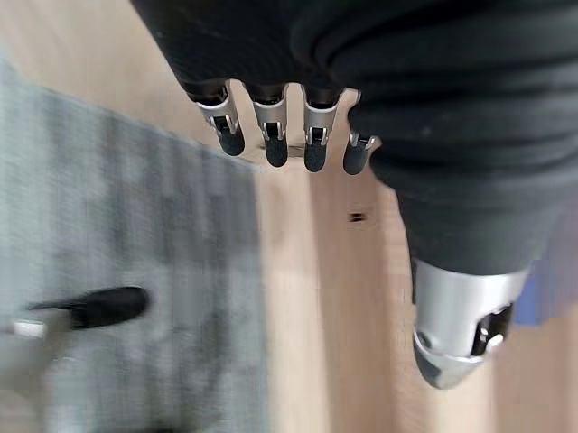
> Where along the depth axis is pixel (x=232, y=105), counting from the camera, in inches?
5.4 inches
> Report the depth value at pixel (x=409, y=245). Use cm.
6.9 centimeters
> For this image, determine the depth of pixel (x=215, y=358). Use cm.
60.3 centimeters
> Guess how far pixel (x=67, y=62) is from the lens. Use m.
0.375 meters
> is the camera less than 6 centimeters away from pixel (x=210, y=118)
no
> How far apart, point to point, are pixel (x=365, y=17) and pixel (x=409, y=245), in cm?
4.7 centimeters
